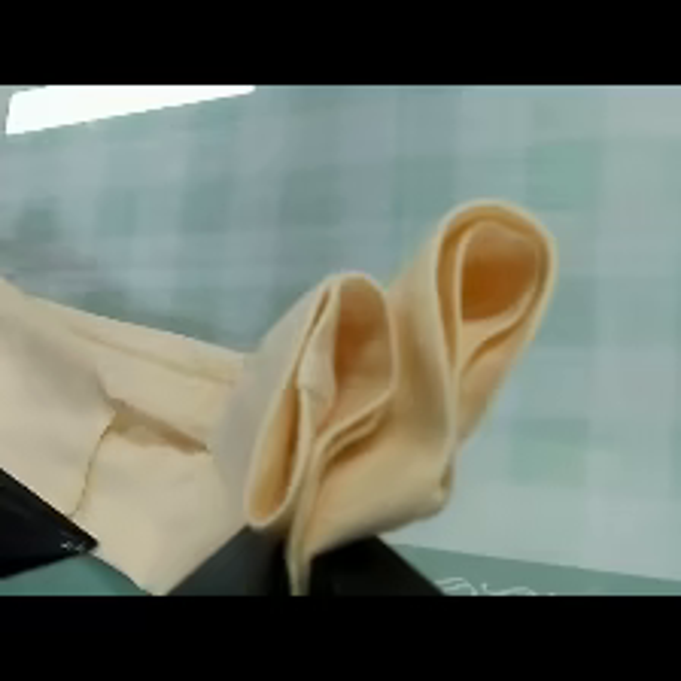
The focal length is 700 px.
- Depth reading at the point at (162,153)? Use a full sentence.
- In this image, the depth of the point at (162,153) is roughly 0.512 m.
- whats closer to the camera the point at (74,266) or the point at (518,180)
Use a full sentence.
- Of the point at (74,266) and the point at (518,180), the lower depth value goes to the point at (518,180).
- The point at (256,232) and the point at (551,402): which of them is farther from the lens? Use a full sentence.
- Ranking the point at (256,232) and the point at (551,402) by depth, the farther comes out as the point at (256,232).
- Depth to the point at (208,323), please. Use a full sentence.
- The image puts the point at (208,323) at a depth of 0.477 m.
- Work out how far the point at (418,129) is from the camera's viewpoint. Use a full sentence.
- From the lens, the point at (418,129) is about 0.430 m away.
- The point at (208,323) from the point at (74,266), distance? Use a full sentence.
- The distance of the point at (208,323) from the point at (74,266) is about 0.131 m.
